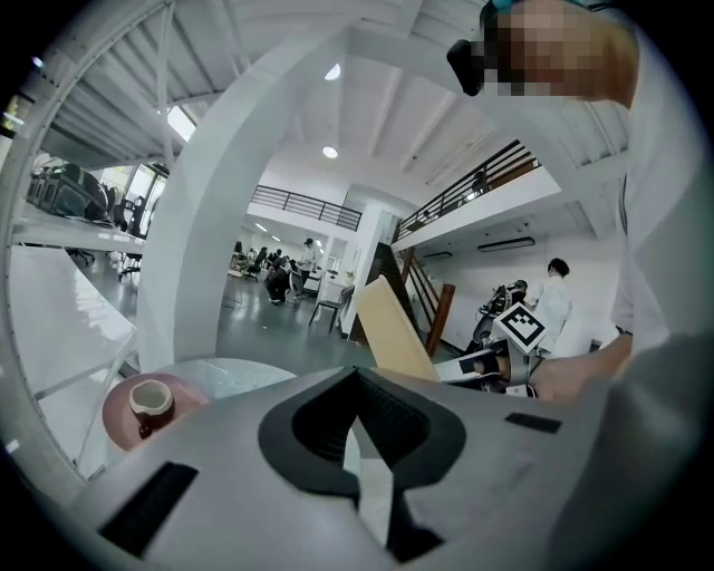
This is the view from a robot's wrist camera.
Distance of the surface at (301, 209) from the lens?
Approximately 5.28 m

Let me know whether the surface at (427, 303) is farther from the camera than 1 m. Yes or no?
Yes

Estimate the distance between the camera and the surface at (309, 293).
Approximately 4.88 m

